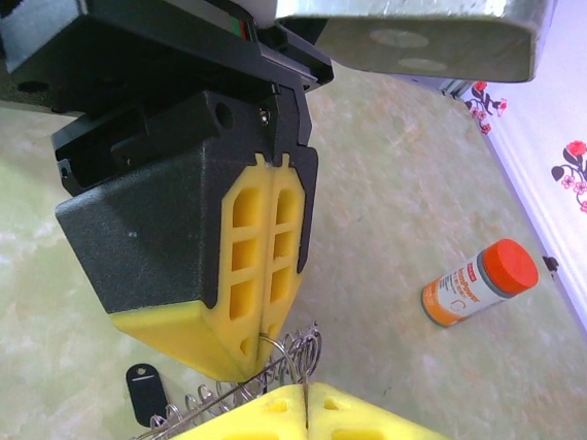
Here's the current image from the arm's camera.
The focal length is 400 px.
### Judging by the image, how wide do you think the bottle is? Tell me briefly.
2 inches, roughly.

### Let me know the length of the bottle. Tell me briefly.
around 5 inches

### What's the camera's distance to the bottle? Tell me briefly.
Somewhere near 14 inches.

### From the camera, how far is the white label? Tell me briefly.
Roughly 16 inches from the viewpoint.

